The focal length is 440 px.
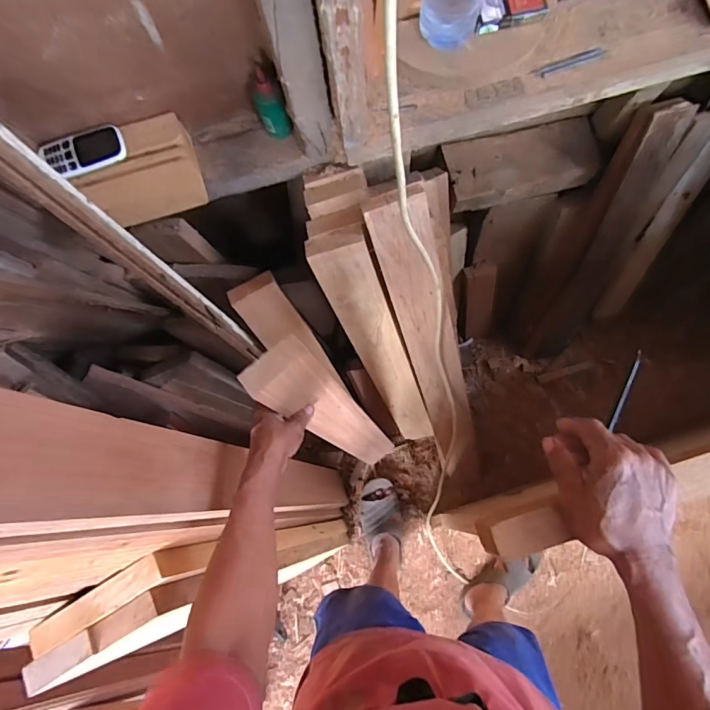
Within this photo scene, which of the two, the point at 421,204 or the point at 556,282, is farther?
the point at 556,282

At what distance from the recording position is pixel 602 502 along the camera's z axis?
13.84 inches

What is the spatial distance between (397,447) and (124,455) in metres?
0.962

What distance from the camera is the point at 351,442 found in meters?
0.930

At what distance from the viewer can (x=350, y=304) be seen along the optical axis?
0.759 meters

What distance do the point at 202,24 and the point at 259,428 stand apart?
47.6 cm

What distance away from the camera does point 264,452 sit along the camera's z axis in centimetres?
58.0

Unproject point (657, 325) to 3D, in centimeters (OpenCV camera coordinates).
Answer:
(97.1, -9.2, 134.9)

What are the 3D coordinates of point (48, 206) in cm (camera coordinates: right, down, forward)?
(-33.0, -16.0, 50.9)

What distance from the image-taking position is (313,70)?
1.619 ft

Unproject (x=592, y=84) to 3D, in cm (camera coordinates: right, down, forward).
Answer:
(33.9, -38.1, 62.2)

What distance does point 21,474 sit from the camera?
333mm

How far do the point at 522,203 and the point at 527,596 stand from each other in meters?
1.078

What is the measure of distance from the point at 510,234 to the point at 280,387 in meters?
0.751

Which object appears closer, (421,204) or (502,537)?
(502,537)

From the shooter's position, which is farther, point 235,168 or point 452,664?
point 235,168

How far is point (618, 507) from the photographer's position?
347mm

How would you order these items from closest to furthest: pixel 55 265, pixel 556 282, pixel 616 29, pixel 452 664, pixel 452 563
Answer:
pixel 452 664
pixel 616 29
pixel 55 265
pixel 556 282
pixel 452 563

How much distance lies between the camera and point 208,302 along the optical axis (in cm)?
72.7

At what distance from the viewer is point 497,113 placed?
24.65 inches

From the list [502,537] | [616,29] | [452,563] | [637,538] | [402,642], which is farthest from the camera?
[452,563]

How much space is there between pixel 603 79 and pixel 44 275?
88.1 centimetres

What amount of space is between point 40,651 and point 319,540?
0.577 meters
